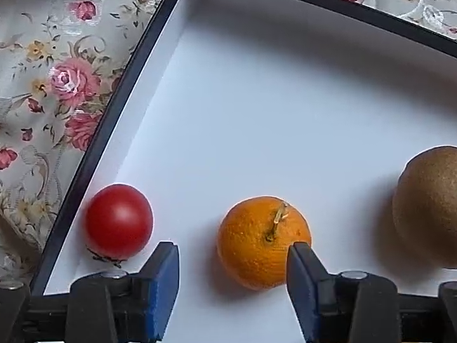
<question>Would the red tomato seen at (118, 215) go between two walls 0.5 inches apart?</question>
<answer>No</answer>
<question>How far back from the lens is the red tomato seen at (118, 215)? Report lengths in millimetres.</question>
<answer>About 211 millimetres</answer>
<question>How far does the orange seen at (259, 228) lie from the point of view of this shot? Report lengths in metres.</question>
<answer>About 0.200 metres</answer>
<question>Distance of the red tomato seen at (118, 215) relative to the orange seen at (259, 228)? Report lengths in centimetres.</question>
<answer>About 6.5 centimetres</answer>
